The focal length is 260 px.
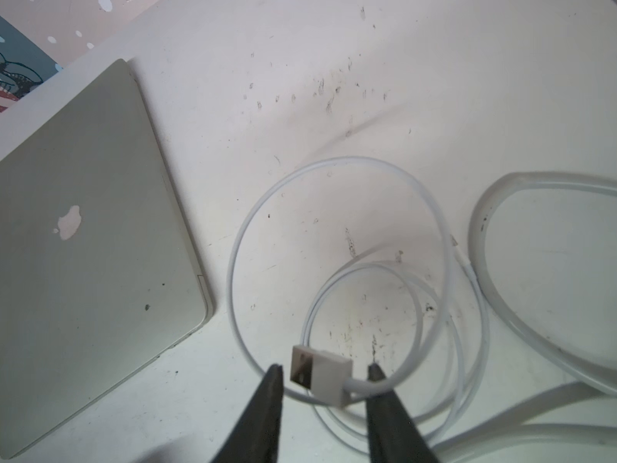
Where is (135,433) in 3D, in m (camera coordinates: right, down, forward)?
(-0.130, 0.141, 0.202)

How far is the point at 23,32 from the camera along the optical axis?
14.07 inches

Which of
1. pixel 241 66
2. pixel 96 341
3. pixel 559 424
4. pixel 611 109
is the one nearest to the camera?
pixel 559 424

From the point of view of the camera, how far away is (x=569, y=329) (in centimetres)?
13.2

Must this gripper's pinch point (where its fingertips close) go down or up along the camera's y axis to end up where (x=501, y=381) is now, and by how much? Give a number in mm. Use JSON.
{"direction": "down", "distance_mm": 26}

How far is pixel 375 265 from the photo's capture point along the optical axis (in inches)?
6.81

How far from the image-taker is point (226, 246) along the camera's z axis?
21.4 centimetres

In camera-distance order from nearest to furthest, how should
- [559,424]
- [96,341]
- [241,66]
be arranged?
[559,424], [96,341], [241,66]

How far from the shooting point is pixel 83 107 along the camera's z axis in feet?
0.994

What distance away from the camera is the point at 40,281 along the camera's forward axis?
256mm

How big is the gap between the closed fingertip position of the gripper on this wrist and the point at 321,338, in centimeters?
8.1

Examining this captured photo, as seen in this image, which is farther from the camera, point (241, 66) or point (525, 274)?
point (241, 66)

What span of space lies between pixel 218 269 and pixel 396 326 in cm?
13.9

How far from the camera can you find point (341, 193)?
193 mm

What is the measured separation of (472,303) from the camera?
150 millimetres

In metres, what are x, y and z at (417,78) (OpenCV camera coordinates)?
(0.084, -0.111, 0.196)

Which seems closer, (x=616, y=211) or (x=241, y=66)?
(x=616, y=211)

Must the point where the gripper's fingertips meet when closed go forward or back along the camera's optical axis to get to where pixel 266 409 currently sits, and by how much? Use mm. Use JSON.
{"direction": "back", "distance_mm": 22}

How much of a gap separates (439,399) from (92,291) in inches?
10.91

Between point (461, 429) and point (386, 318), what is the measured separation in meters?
0.065

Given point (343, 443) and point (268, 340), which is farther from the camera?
point (268, 340)

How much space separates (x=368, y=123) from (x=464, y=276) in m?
0.123

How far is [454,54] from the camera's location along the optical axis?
191 mm

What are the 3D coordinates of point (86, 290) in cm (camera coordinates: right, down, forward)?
(-19.2, 4.7, 23.4)

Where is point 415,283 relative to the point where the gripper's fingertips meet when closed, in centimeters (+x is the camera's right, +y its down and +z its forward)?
(6.4, -2.0, 6.7)

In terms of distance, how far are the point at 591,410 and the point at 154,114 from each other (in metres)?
0.395

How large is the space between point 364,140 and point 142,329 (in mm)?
219
